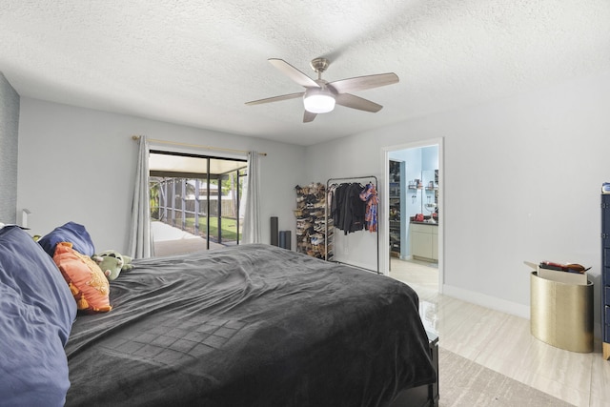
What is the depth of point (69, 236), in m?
1.756
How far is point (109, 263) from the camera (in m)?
1.791
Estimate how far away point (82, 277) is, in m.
1.344
